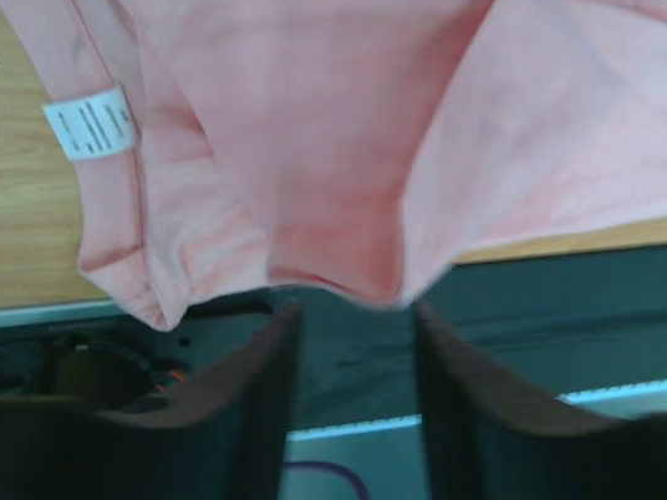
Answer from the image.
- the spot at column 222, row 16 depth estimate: 0.20m
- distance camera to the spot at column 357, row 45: 0.21m
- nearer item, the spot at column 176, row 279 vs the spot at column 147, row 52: The spot at column 147, row 52
